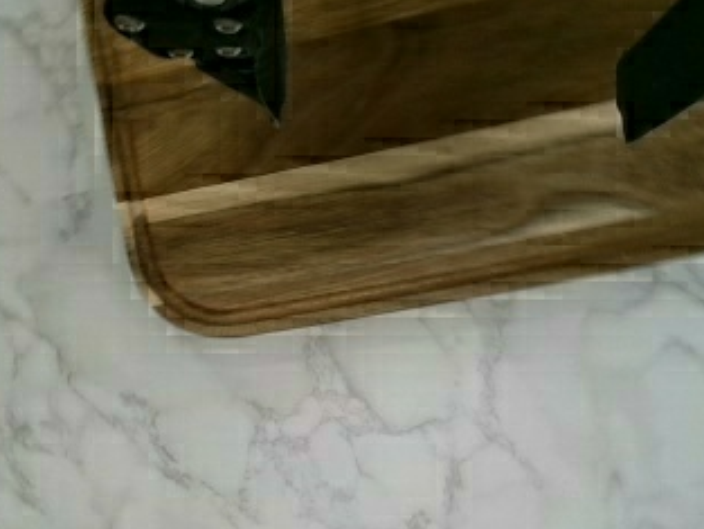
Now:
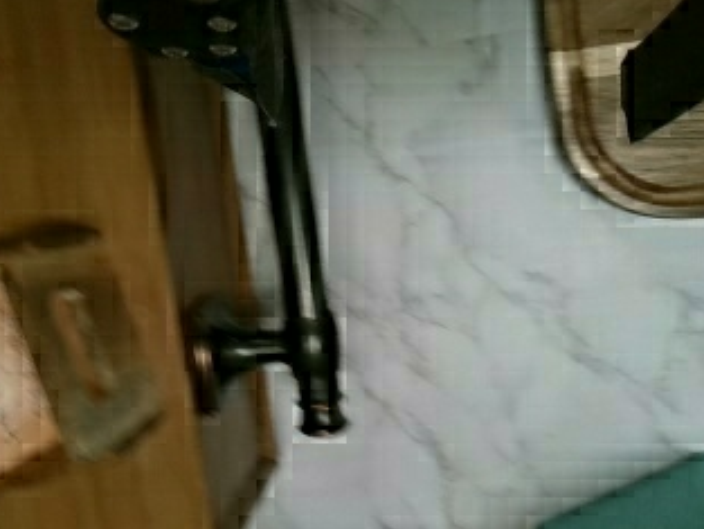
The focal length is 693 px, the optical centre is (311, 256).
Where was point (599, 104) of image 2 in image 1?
[160, 244]
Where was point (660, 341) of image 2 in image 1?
[240, 452]
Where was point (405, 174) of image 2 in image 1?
[14, 310]
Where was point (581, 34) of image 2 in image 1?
[141, 185]
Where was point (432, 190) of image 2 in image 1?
[38, 323]
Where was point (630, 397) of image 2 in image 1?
[219, 510]
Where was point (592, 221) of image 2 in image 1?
[174, 344]
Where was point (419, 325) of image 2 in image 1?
[28, 453]
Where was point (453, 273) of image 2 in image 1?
[57, 400]
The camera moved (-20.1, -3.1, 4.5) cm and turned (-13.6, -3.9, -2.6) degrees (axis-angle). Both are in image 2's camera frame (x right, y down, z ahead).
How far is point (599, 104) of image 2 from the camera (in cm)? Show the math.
Same point in image 1: (160, 244)
Lens distortion: small
With the camera's turn undone = (160, 244) rotated by (13.6, 3.9, 2.6) degrees = (209, 71)
Parallax in x = 209 − 599 = -390 px
Pixels from centre = 209 − 311 = -102 px
Depth = (focal length × move right − pixels from centre × move ahead) ÷ parallax = (693 × (-20.1) − (-102) × 4.5) ÷ (-390) = (-13929.3 − (-459)) ÷ (-390) = -13470.3 ÷ (-390) = 34.5 cm
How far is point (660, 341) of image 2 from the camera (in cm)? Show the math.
Same point in image 1: (240, 452)
Lens distortion: small
With the camera's turn undone = (240, 452) rotated by (13.6, 3.9, 2.6) degrees = (285, 280)
Parallax in x = 285 − 660 = -375 px
Pixels from centre = 285 − 311 = -26 px
Depth = (focal length × move right − pixels from centre × move ahead) ÷ parallax = (693 × (-20.1) − (-26) × 4.5) ÷ (-375) = (-13929.3 − (-117)) ÷ (-375) = -13812.3 ÷ (-375) = 36.8 cm
